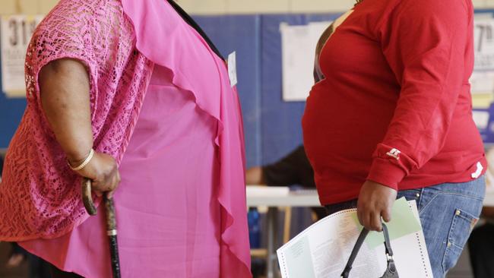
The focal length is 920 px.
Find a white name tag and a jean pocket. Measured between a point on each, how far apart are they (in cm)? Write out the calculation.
White name tag: pixel (232, 68), depth ≈ 281.8 cm
Jean pocket: pixel (457, 237), depth ≈ 238.6 cm
Gap across the image ≈ 75.7 cm
Depth gap = 281.8 - 238.6 = 43.2 cm
Distance = sqrt(gap across the image^2 + depth gap^2) = sqrt(75.7^2 + 43.2^2) = 87.2 cm
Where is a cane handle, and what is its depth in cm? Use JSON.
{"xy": [88, 197], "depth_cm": 233.6}
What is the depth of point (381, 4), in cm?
237.8
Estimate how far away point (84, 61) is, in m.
2.29
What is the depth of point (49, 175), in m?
2.36
